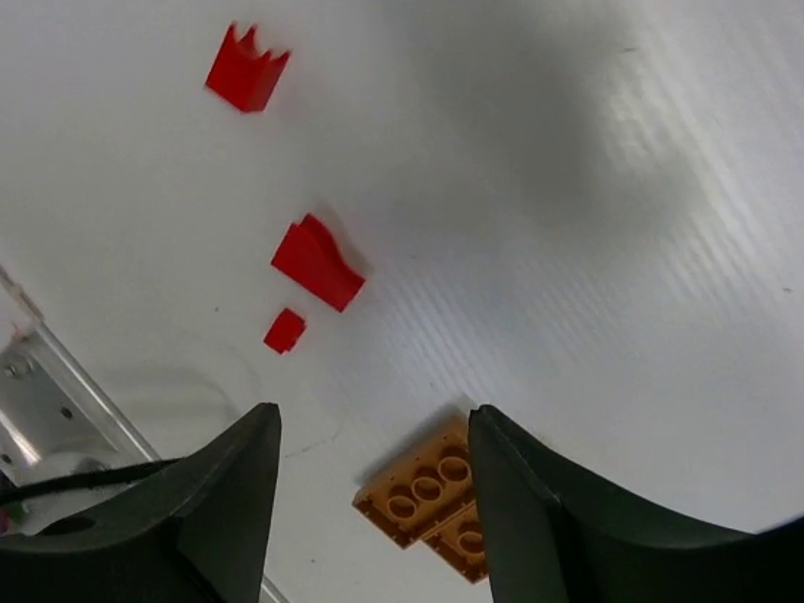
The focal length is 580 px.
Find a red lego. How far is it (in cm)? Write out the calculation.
Pixel: (243, 76)
Opposite edges: (218, 54), (276, 82)
Apparent span = sqrt((276 - 218)^2 + (82 - 54)^2) = 64 px
Actual span ≈ 2.0 cm
Depth = focal length * actual span / apparent span = 580 * 2.0 / 64 = 18.1 cm
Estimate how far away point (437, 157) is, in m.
0.191
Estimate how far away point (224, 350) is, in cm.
24.7
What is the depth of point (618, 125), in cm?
17.4
